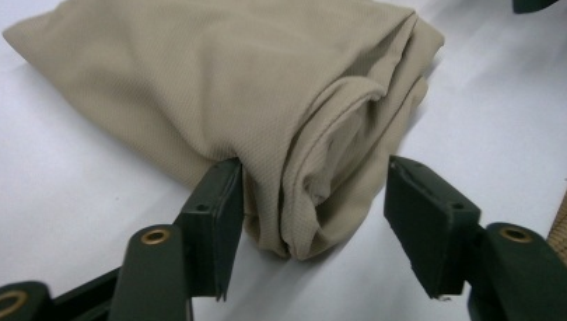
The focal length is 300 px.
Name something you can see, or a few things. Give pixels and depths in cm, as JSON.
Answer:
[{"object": "cloth", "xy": [268, 100], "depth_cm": 9.2}]

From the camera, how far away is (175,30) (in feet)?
0.388

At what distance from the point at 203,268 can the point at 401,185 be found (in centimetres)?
5.7

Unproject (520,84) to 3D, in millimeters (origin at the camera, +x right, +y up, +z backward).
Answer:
(144, 46, -183)

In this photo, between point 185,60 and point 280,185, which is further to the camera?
point 185,60

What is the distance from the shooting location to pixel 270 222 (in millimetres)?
93

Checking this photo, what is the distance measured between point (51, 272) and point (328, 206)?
0.358 feet

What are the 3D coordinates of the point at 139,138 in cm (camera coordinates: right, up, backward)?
(-5.8, 0.9, -12.2)

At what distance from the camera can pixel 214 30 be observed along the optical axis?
11.6cm

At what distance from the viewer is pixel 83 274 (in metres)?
0.115

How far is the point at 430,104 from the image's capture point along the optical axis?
0.562 feet

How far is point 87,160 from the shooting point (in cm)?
14.1

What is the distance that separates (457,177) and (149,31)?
152mm

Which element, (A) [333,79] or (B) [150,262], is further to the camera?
(A) [333,79]

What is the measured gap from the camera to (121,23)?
125 millimetres

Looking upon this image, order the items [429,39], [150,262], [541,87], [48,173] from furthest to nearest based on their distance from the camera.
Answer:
[541,87] → [429,39] → [48,173] → [150,262]

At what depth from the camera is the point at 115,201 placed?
13.1 centimetres

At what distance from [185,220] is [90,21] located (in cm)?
12.1
